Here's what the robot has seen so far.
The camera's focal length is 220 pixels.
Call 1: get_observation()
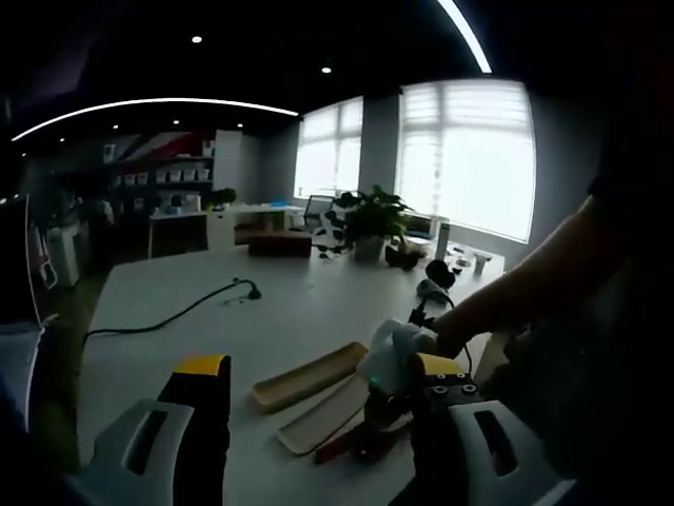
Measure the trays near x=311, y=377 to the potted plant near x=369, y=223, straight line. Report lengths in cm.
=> 82.7 cm
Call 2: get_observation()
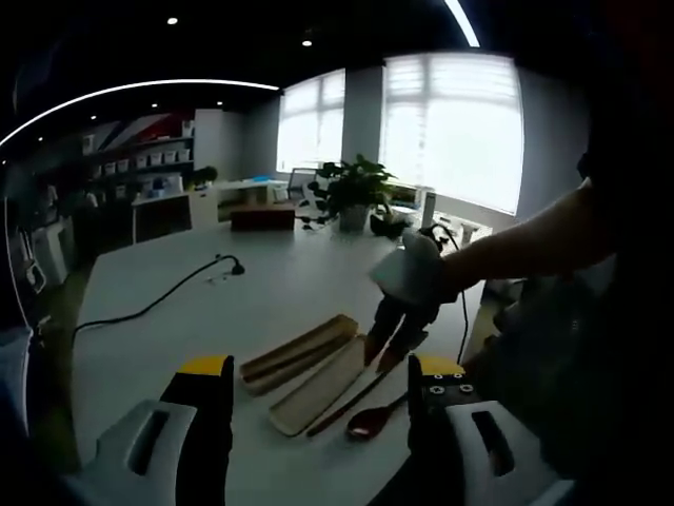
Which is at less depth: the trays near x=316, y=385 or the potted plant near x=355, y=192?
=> the trays
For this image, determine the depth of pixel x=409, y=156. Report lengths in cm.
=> 255.1 cm
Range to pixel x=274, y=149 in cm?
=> 446.9 cm
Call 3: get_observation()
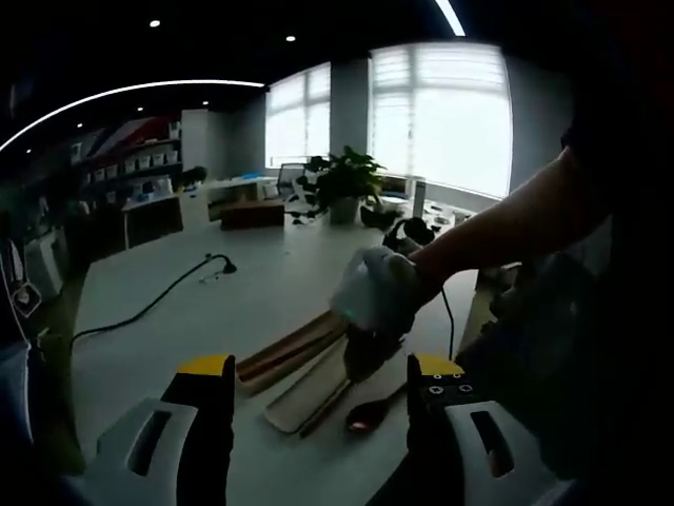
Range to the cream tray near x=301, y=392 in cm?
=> 27.9 cm
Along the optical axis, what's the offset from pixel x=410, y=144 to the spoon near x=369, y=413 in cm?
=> -217.6 cm
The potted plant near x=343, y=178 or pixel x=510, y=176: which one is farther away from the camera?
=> pixel x=510, y=176
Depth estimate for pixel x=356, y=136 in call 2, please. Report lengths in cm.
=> 293.8 cm
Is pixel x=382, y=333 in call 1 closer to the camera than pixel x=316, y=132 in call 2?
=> yes
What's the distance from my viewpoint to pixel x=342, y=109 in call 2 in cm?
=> 308.0 cm
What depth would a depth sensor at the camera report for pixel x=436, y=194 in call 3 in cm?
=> 241.4 cm
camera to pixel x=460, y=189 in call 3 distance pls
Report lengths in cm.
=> 219.4 cm
